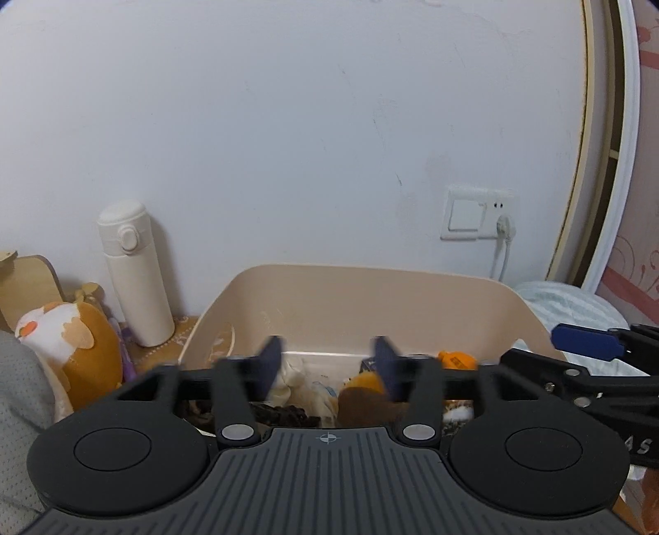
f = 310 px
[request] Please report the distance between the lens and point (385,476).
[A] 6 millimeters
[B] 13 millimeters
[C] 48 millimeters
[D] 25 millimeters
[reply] C
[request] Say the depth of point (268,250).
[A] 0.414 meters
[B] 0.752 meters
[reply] A
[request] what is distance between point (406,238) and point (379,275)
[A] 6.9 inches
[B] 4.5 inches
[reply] A
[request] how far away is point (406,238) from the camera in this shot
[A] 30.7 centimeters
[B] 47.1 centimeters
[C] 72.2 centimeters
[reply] B
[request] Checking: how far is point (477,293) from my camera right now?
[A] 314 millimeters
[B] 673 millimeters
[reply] A
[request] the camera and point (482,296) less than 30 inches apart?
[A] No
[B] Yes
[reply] B
